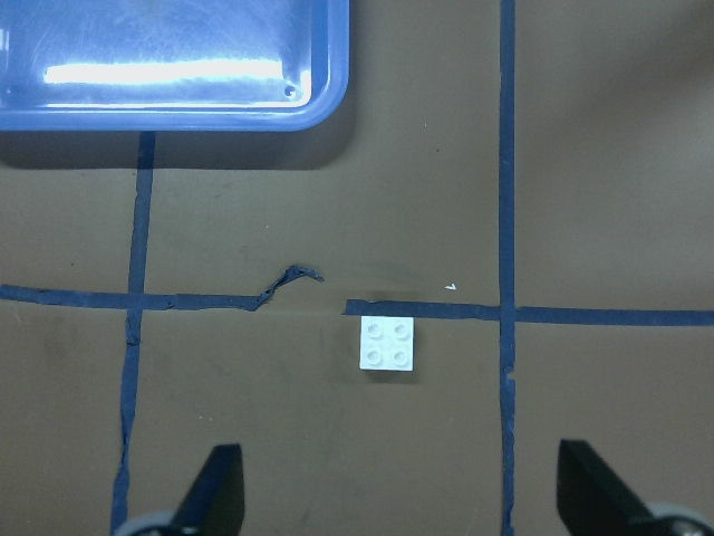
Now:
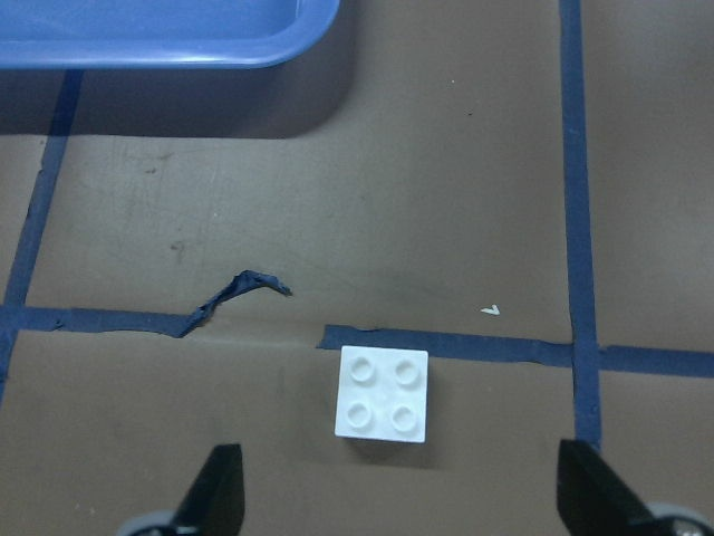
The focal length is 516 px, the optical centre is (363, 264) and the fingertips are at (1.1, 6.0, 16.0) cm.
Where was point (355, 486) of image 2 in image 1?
[370, 396]
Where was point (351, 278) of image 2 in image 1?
[362, 268]
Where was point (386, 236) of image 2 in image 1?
[383, 239]
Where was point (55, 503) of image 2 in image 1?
[185, 416]
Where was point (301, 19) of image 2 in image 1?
[323, 94]
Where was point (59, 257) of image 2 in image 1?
[162, 259]
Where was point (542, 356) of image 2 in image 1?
[481, 314]
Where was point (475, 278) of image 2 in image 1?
[441, 266]
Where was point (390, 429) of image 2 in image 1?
[392, 363]
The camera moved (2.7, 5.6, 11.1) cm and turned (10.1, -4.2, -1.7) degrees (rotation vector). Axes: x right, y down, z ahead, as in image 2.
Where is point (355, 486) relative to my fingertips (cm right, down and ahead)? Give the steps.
In image 1: (370, 396)
Lens distortion: small
Corrected for the turn = (370, 396) rotated by (-10.1, 4.2, 1.7) degrees = (404, 500)
Disparity in x = 404 - 355 = 49 px
Pixels from centre = 404 - 363 = 41 px
Depth = (focal length * move right - pixels from centre * move ahead) / disparity = (516 * 2.7 - 41 * 11.1) / 49 = (1393.2 - 455.1) / 49 = 938.1 / 49 = 19.1 cm
Right of the camera = (x - centre x) * depth / focal length = (355 - 363) * 19.1 / 516 = -0.3 cm
Down from the camera = (y - centre y) * depth / focal length = (486 - 264) * 19.1 / 516 = 8.2 cm
Offset = (right, down, depth) - fingertips = (-0.3, 8.2, 19.1) - (1.1, 6.0, 16.0) = (-1.4, 2.2, 3.1) cm
Between the fingers? no
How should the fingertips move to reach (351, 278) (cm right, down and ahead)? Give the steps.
In image 1: (362, 268)
Lens distortion: small
Corrected for the turn = (362, 268) rotated by (-10.1, 4.2, 1.7) degrees = (399, 361)
Disparity in y = 361 - 278 = 83 px
Pixels from centre = 361 - 264 = 97 px
Depth = (focal length * move down - pixels from centre * move ahead) / disparity = (516 * 5.6 - 97 * 11.1) / 83 = (2889.6 - 1076.7) / 83 = 1812.9 / 83 = 21.8 cm
Right of the camera = (x - centre x) * depth / focal length = (351 - 363) * 21.8 / 516 = -0.5 cm
Down from the camera = (y - centre y) * depth / focal length = (278 - 264) * 21.8 / 516 = 0.6 cm
Offset = (right, down, depth) - fingertips = (-0.5, 0.6, 21.8) - (1.1, 6.0, 16.0) = (-1.6, -5.4, 5.8) cm
Between the fingers? no
